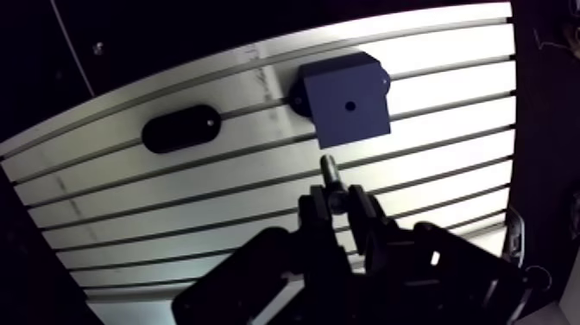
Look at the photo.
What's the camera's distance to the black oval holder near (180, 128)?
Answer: roughly 378 mm
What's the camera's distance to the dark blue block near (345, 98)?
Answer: roughly 302 mm
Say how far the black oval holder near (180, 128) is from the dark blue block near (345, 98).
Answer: roughly 194 mm
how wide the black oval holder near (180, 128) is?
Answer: roughly 46 mm
